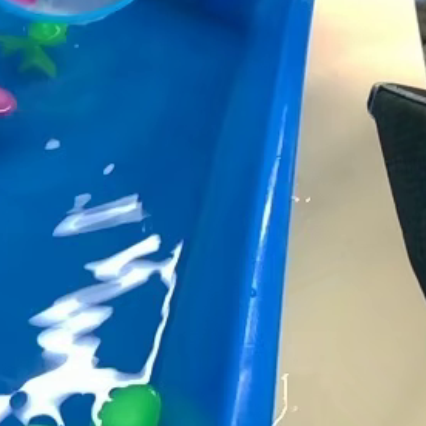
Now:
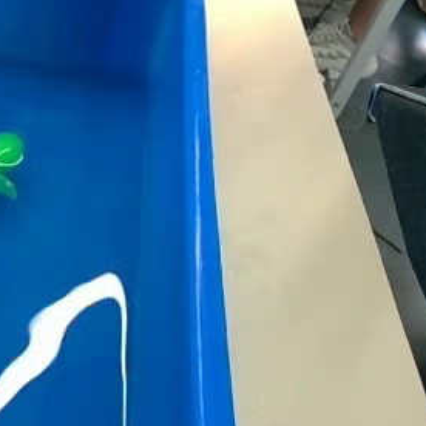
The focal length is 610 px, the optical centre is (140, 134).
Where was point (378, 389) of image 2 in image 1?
out of view
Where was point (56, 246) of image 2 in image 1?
[136, 150]
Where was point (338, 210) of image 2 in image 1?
hidden
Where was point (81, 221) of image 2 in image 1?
[163, 134]
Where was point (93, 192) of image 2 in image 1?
[179, 112]
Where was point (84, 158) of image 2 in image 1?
[176, 82]
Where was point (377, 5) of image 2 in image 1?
out of view
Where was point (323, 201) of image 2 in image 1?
hidden
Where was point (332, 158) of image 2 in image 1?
hidden
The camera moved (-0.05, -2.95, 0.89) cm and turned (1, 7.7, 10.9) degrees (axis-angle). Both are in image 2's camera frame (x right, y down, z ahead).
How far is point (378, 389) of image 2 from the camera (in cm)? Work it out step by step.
In image 1: out of view, so can't triangulate
Estimated depth ≈ 23.1 cm
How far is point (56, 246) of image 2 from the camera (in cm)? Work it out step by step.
In image 1: (136, 150)
Lens distortion: small
Corrected for the turn = (136, 150) rotated by (-1, -7.7, -10.9) degrees = (58, 169)
Shift in y = 169 - 246 = -77 px
Pixels from centre = 169 - 134 = 35 px
Depth = (focal length * move down - pixels from centre * move ahead) / shift = (610 * (-2.95) - 35 * 0.89) / (-77) = (-1799.5 - 31.15) / (-77) = -1830.65 / (-77) = 23.8 cm
